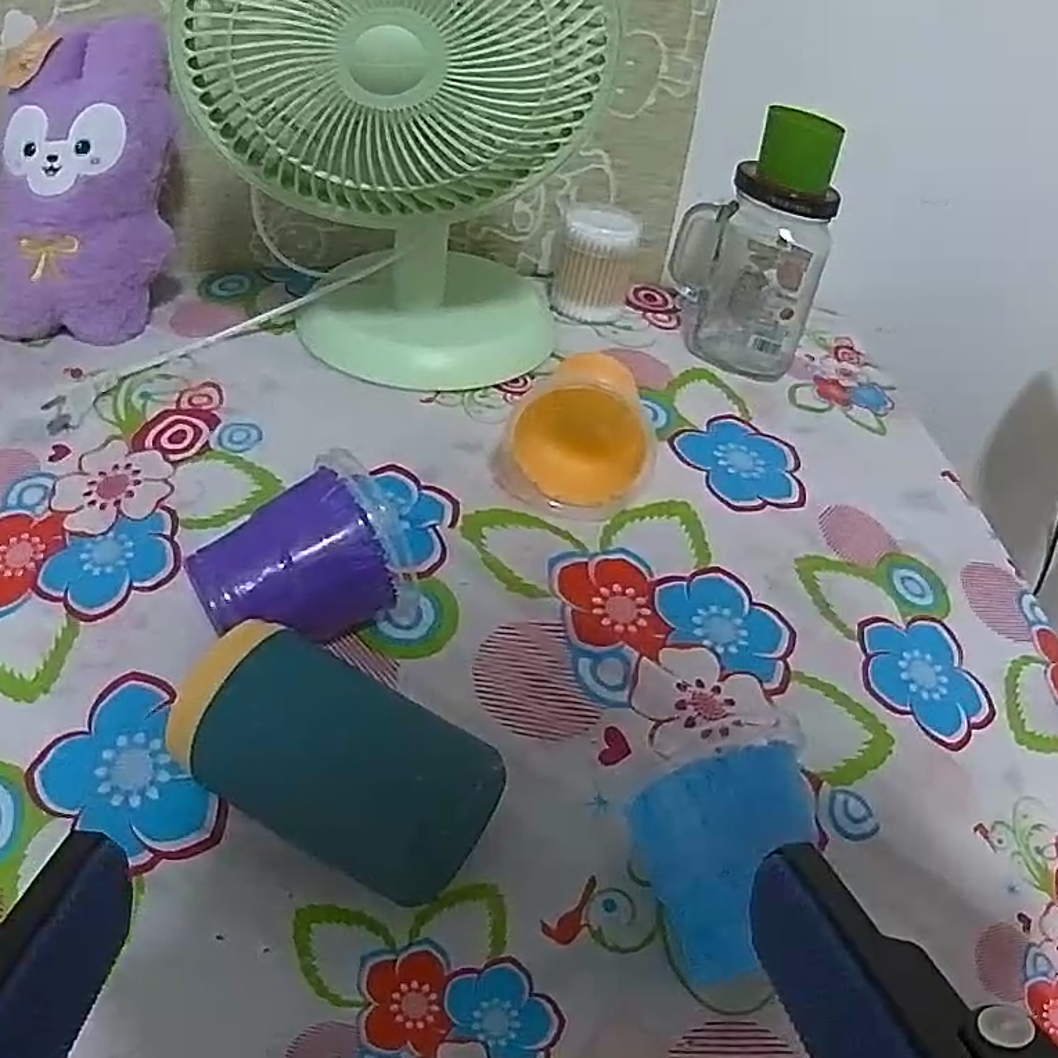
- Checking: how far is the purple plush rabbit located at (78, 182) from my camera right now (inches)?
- 18.2 in
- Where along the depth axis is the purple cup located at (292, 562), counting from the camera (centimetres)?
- 33.0 cm
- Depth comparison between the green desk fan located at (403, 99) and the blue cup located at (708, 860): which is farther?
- the green desk fan
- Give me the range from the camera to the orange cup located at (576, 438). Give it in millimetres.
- 443 mm
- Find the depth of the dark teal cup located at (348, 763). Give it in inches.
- 10.8 in
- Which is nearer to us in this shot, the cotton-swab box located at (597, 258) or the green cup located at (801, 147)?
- the green cup
